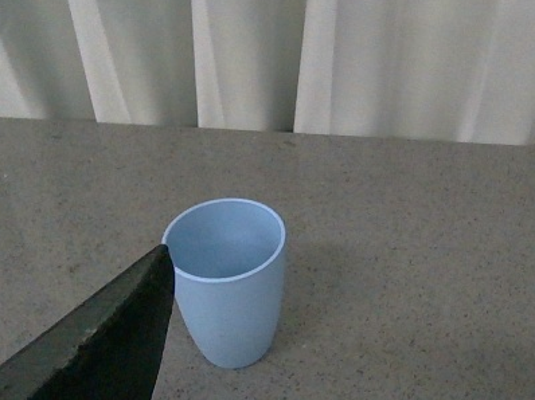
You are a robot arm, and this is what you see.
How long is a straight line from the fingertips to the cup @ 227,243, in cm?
30.8 centimeters

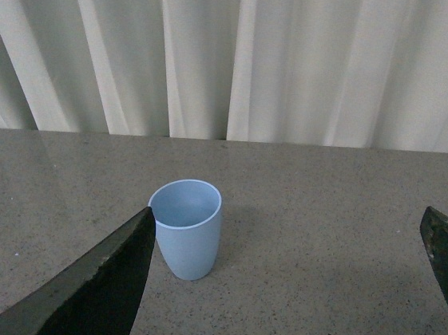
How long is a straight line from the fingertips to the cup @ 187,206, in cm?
30.8 centimeters

